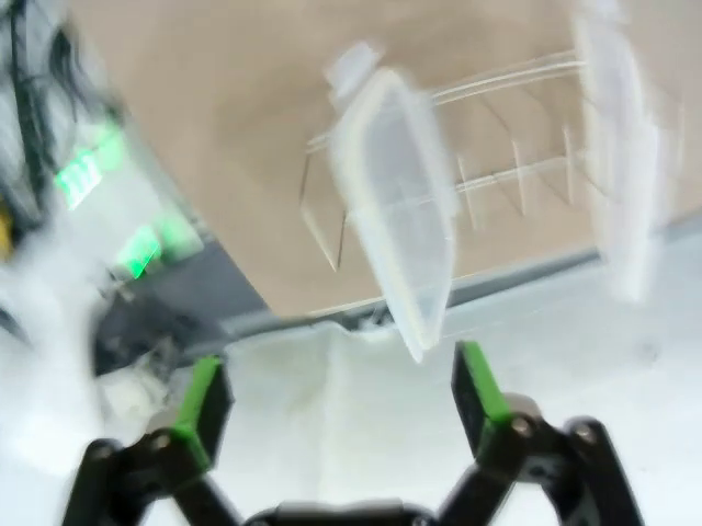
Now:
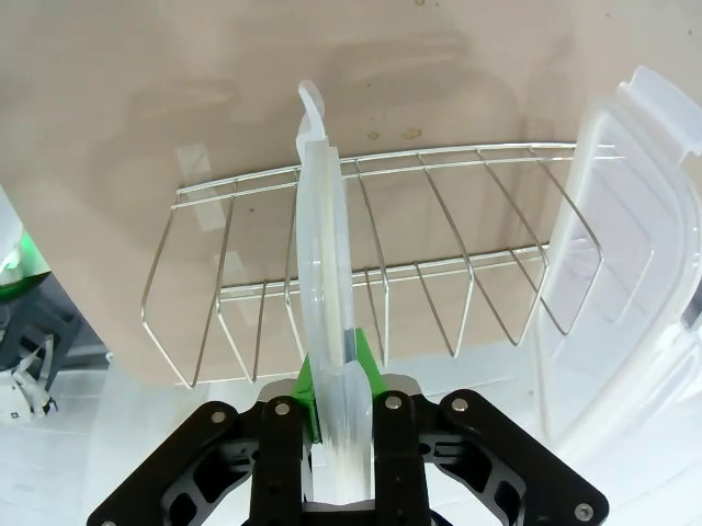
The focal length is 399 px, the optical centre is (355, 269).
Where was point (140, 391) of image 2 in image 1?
[258, 377]
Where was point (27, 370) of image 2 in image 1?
[147, 365]
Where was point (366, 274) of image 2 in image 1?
[456, 183]
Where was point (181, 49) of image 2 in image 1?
[303, 36]
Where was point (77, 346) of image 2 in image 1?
[191, 345]
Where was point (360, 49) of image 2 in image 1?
[423, 21]
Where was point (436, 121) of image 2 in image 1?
[484, 61]
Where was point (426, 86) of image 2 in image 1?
[472, 38]
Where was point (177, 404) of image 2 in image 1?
[294, 385]
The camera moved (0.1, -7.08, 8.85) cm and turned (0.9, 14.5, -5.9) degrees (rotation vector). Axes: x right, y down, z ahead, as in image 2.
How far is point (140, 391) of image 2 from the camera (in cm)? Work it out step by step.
Match in image 1: (258, 377)
Lens distortion: too large to triangulate
Depth ≈ 151.5 cm
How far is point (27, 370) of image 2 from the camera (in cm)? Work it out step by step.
Match in image 1: (147, 365)
Lens distortion: too large to triangulate
Depth ≈ 121.5 cm
